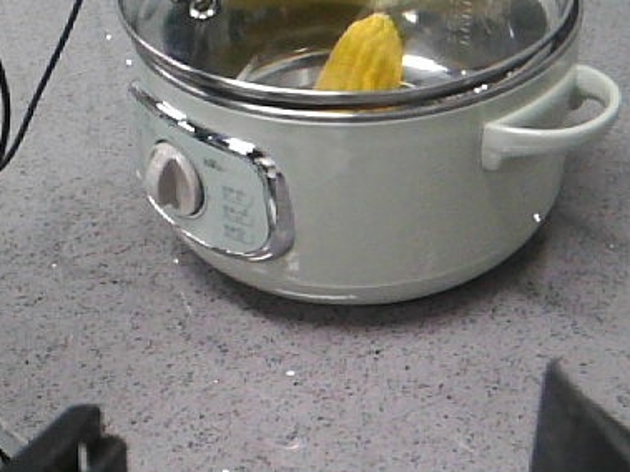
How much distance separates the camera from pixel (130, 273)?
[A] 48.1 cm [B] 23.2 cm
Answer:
A
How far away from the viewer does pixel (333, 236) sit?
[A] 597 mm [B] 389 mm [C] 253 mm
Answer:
B
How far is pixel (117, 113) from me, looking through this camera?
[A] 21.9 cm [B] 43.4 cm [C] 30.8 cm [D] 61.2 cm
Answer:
D
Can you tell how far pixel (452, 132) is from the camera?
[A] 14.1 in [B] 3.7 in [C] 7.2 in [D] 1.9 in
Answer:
A
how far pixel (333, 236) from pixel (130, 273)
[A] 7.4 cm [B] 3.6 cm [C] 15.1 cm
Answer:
C
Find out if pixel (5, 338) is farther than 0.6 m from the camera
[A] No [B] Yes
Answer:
A
